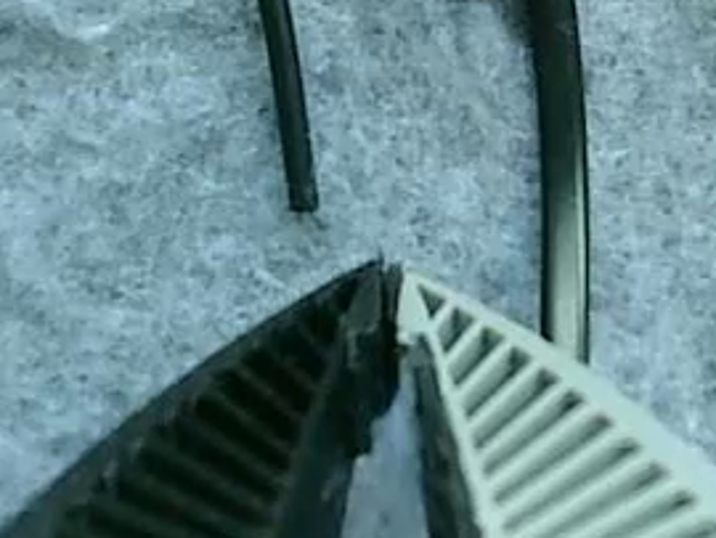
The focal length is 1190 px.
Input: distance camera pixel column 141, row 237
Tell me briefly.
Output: Close to 162 mm.
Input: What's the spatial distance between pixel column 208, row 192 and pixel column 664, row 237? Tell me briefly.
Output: Just about 62 mm.
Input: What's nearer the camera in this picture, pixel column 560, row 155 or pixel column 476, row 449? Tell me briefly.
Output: The nearer one is pixel column 476, row 449.
